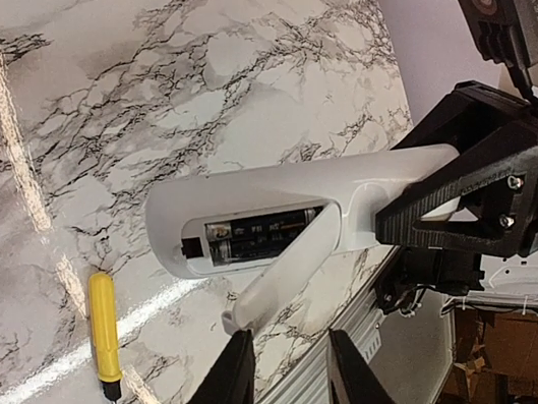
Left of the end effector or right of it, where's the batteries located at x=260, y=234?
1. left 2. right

1. left

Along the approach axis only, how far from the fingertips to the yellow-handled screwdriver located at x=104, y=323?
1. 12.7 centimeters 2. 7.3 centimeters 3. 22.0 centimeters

2. 7.3 centimeters

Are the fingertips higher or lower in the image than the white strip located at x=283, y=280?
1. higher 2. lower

2. lower

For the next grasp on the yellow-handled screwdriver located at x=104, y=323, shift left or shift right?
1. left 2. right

1. left

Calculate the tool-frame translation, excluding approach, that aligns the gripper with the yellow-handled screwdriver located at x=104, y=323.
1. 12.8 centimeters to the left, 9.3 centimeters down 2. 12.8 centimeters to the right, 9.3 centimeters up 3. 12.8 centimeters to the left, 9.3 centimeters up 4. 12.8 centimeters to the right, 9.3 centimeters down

1. 12.8 centimeters to the left, 9.3 centimeters down

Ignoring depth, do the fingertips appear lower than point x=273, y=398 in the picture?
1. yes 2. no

2. no

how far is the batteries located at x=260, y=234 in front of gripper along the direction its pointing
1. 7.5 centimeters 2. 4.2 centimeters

2. 4.2 centimeters

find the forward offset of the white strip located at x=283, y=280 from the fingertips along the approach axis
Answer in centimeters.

1.6 centimeters

